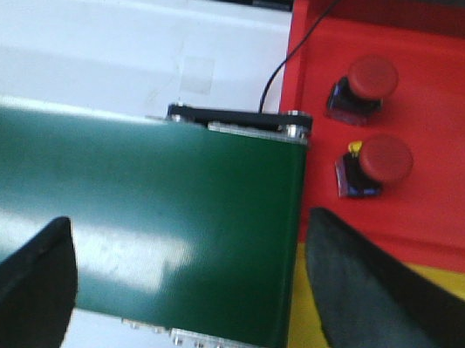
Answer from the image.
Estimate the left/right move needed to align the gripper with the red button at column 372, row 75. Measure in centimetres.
right: 14.0
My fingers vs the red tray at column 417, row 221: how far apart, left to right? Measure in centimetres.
right: 18.8
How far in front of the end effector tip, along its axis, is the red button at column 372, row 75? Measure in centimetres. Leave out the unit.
22.1
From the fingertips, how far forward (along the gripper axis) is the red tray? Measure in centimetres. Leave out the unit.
20.6
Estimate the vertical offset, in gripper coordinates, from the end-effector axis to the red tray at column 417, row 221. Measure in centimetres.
down: 12.5
